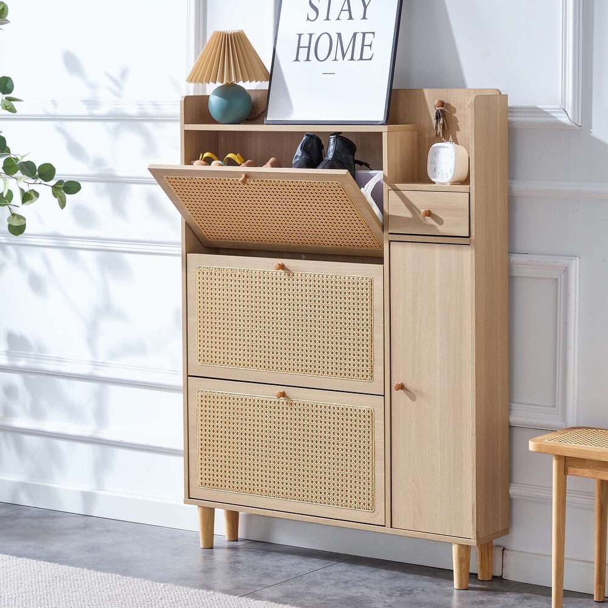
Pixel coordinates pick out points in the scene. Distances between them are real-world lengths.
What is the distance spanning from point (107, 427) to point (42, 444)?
37 cm

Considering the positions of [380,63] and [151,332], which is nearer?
[380,63]

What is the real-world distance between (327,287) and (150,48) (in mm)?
1377

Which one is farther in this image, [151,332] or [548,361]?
[151,332]

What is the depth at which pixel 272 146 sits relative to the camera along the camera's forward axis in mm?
6098

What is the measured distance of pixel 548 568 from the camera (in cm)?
563

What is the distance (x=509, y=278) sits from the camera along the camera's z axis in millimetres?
5604

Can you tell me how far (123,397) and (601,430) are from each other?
2162 mm

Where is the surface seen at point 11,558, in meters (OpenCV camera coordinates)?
(-0.92, 0.80, 6.01)

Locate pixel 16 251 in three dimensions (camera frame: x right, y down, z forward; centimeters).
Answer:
(-107, -20, 715)

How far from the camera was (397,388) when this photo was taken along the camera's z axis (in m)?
5.46

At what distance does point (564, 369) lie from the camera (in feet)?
18.0

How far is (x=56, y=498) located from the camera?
7110 millimetres

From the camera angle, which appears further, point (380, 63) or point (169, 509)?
point (169, 509)

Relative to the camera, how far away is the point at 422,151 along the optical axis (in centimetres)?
566

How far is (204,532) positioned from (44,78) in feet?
5.97

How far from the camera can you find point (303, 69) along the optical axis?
5.76 metres

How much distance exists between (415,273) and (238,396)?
34.0 inches

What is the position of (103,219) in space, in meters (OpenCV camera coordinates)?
(-0.71, -0.30, 6.81)

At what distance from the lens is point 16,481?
7.27m

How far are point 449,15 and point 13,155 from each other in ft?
6.72
